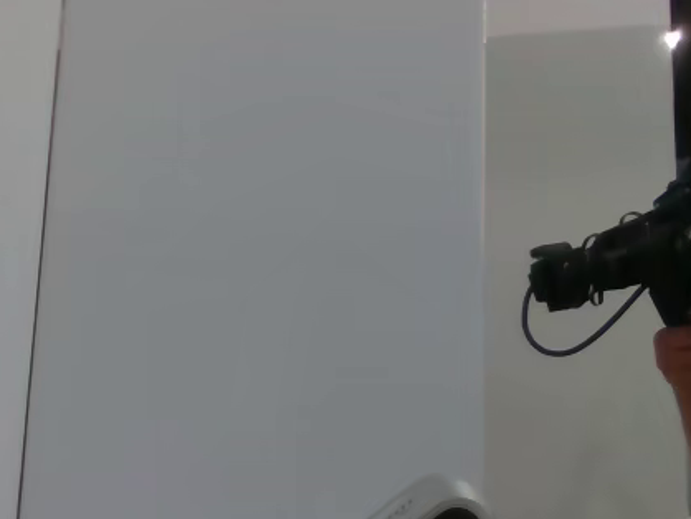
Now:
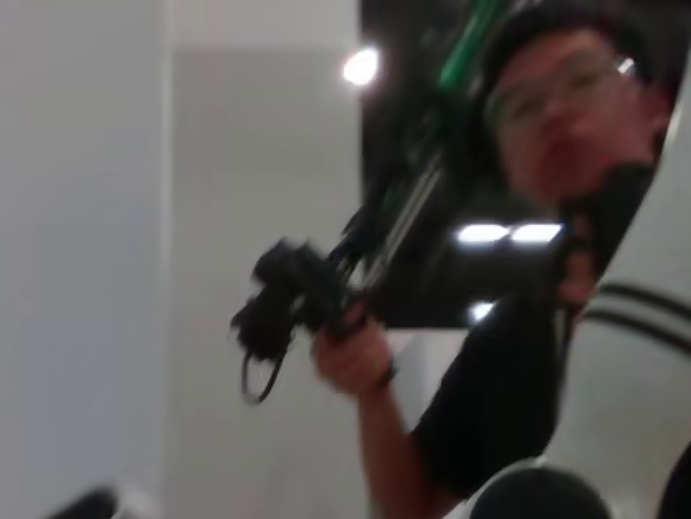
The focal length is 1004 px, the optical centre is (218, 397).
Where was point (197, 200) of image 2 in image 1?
[494, 191]
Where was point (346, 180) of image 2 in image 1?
[661, 161]
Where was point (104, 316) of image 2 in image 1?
[422, 314]
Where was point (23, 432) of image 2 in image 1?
[344, 427]
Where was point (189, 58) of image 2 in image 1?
[486, 46]
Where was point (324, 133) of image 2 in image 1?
[636, 111]
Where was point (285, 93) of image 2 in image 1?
[591, 73]
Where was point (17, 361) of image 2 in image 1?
[337, 359]
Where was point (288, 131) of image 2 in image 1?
[595, 112]
